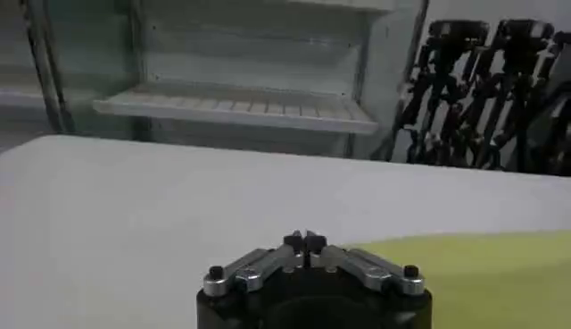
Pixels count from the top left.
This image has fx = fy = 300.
Find the real distance, not the image one, between the shirt at column 482, row 267 and the spot at column 18, row 25. (in centimetres) 163.5
Depth of the spot at column 17, row 270 from the viewer in centimetres? 23.6
20 centimetres: is the shirt at column 482, row 267 farther than that from the camera? yes
How do the spot at column 488, row 185 and the spot at column 46, row 166 compare, which is closer to the camera? spot at column 46, row 166
Does the spot at column 465, row 291 sit beyond the 40 centimetres mark from the camera? no
